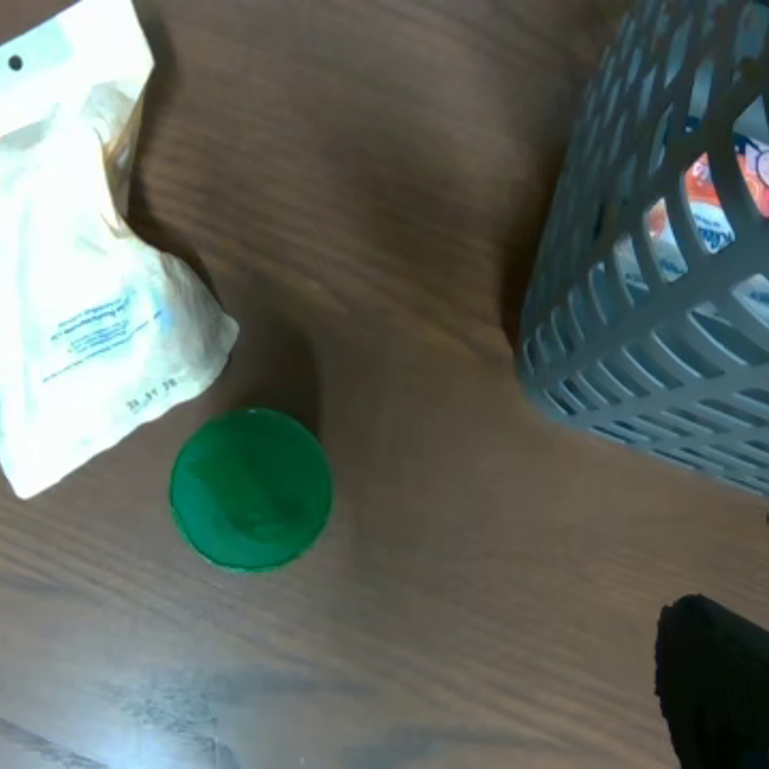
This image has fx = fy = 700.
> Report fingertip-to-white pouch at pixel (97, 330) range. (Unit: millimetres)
Straight-line range from the fingertips to the white pouch at pixel (97, 330): 262 mm.
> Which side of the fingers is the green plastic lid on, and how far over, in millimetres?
Measured sideways from the fingers, the position of the green plastic lid is 26 mm to the left.
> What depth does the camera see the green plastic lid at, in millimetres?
From the look of it, the green plastic lid is 277 mm from the camera.
